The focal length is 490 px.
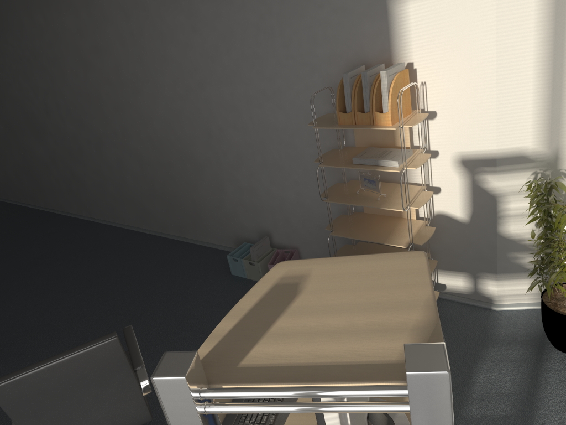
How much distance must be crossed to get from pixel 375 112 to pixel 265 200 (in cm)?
161

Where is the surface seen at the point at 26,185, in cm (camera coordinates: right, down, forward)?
(-360, -38, 689)

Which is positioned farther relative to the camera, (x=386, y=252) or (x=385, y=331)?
(x=386, y=252)

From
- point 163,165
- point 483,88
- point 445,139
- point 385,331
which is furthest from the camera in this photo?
point 163,165

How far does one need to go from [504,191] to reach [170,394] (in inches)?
101

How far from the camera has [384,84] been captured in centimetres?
266

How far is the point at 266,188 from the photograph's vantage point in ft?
13.4

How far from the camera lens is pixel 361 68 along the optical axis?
290cm

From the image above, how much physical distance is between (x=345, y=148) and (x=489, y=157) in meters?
0.91

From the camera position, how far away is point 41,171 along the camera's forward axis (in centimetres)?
644

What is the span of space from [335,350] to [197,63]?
335 cm

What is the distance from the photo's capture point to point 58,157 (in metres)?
5.99

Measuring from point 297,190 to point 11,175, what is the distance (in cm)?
513

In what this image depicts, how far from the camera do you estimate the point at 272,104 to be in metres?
3.65

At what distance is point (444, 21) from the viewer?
268 centimetres

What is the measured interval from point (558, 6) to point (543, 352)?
1.90m

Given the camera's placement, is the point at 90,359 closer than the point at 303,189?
Yes

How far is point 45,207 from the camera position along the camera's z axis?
6859 mm

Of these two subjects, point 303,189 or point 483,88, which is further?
point 303,189

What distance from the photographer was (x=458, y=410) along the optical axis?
2.60 metres

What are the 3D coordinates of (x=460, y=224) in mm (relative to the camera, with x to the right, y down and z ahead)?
(1147, 81, 3173)

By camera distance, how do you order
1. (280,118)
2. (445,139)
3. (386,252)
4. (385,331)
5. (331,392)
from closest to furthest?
1. (331,392)
2. (385,331)
3. (445,139)
4. (386,252)
5. (280,118)

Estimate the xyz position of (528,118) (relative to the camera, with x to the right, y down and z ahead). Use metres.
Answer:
(1.36, -0.52, 2.72)
